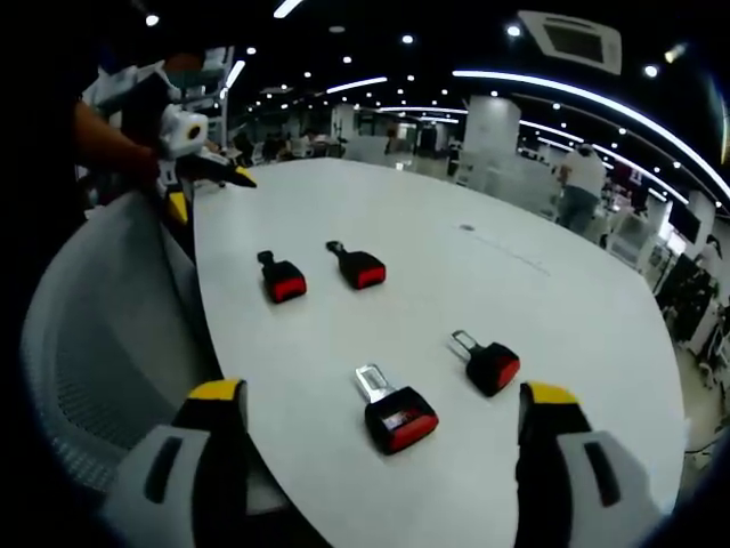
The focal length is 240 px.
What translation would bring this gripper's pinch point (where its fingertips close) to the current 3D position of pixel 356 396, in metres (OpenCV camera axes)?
(-0.019, 0.046, 0.080)

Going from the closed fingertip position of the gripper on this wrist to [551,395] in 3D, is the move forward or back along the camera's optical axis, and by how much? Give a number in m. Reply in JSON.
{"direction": "back", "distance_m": 0.049}

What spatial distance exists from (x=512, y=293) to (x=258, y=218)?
1.951 ft

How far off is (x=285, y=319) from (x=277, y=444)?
0.156 meters

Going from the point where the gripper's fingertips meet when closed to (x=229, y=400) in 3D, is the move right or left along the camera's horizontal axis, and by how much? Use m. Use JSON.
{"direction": "left", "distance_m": 0.066}

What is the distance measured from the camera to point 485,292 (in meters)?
0.360

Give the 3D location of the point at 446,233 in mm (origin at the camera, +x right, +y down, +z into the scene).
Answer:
(177, -113, 553)

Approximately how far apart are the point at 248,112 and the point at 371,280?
260.34 inches

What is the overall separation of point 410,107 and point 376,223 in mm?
6100

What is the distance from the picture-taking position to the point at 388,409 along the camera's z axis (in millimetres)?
170

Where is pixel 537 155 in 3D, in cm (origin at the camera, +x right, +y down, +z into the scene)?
(388.2, -293.9, 412.8)

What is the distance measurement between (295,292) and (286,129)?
6398 mm

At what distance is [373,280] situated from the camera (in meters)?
0.343

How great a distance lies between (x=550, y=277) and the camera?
0.426 m

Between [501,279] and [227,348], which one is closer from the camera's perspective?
[227,348]

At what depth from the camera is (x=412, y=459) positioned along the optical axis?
0.155m

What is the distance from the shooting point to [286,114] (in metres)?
4.751

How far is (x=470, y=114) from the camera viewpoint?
4004mm

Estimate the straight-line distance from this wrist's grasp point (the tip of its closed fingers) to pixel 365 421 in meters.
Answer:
0.083

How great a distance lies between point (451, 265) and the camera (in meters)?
0.423

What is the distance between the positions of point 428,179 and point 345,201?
67.3 cm

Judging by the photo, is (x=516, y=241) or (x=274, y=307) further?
(x=516, y=241)

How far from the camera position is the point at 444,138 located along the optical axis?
4857 millimetres

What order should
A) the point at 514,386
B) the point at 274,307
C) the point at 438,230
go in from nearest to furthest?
the point at 514,386 → the point at 274,307 → the point at 438,230

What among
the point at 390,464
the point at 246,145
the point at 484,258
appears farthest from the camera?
the point at 246,145

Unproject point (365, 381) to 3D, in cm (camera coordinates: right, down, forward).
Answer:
(-0.7, 9.7, 21.7)
